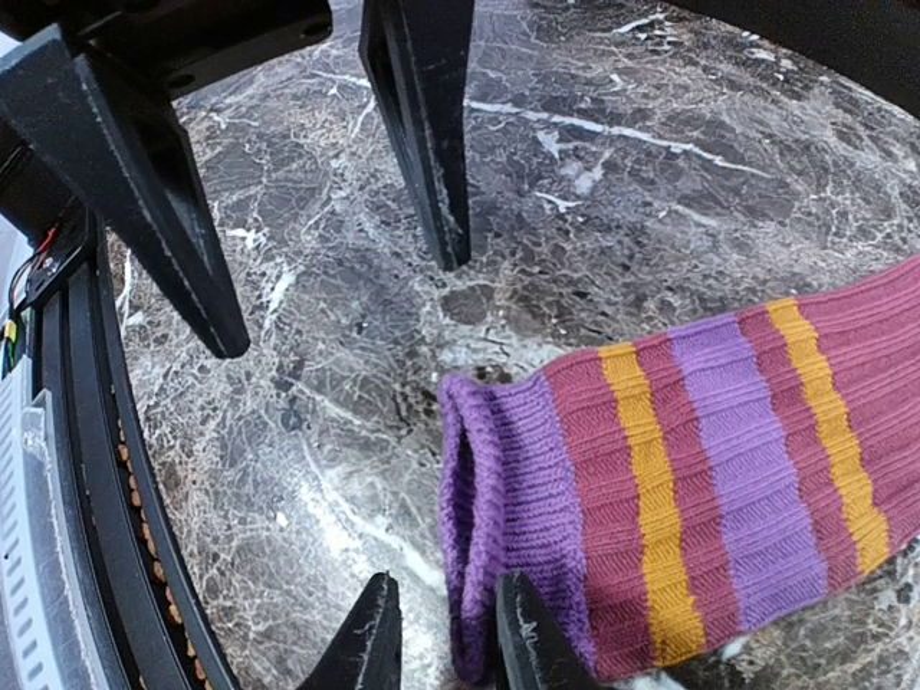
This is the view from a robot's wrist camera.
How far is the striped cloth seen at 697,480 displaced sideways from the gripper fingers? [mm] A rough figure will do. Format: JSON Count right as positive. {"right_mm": 58}
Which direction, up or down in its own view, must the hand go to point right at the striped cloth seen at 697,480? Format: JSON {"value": "up"}
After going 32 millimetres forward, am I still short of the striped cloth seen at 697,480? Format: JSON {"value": false}
